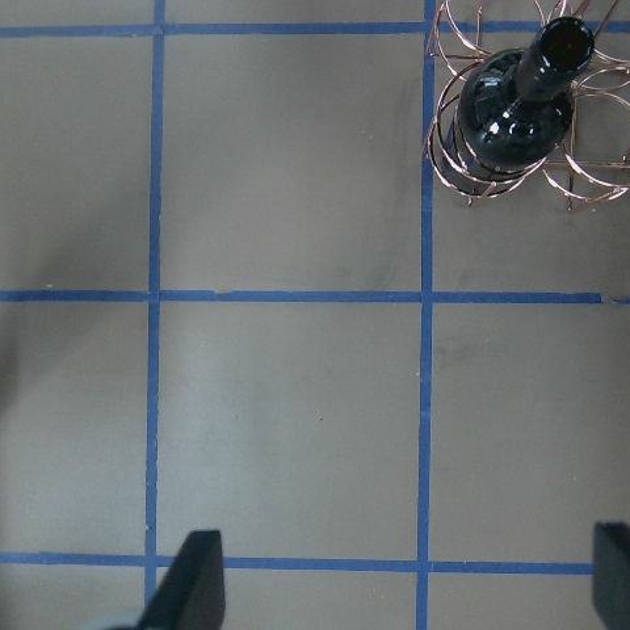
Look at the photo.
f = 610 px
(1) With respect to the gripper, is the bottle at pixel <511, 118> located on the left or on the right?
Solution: right
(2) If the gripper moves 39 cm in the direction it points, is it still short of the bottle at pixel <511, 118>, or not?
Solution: no
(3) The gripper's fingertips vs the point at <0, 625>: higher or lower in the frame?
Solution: higher
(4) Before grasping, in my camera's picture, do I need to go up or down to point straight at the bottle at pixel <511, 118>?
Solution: up
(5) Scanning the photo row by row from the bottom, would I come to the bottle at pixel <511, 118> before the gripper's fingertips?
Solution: no
